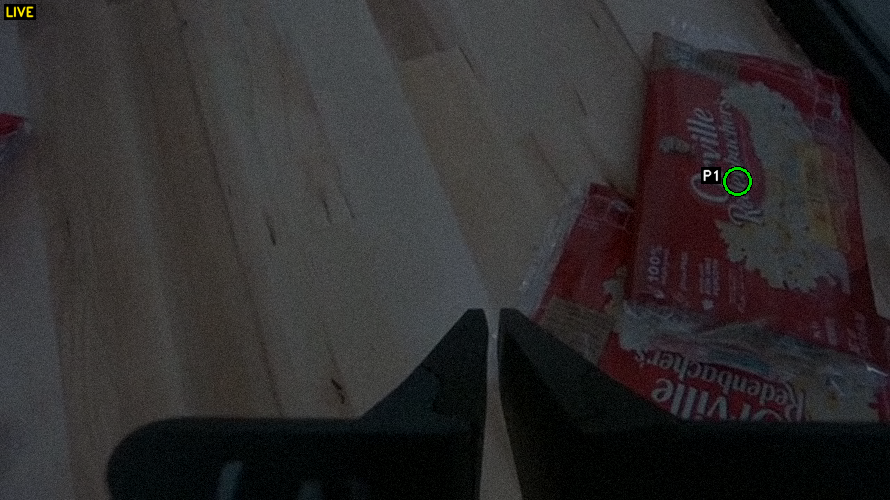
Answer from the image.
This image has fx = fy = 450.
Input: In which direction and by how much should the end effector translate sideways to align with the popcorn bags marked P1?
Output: Right by 0.123 m.
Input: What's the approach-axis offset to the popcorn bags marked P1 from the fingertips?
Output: 0.108 m.
